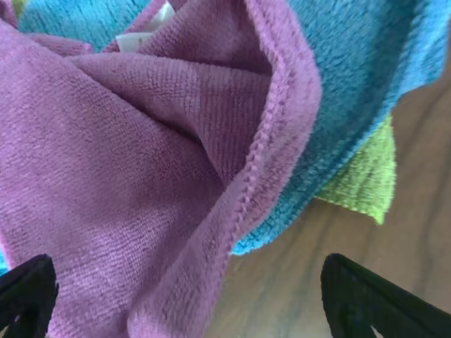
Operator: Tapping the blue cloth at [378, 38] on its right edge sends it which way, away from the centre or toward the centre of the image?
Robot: toward the centre
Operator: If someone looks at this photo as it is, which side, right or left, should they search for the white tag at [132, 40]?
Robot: left
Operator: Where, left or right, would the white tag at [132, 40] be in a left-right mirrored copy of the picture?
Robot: right
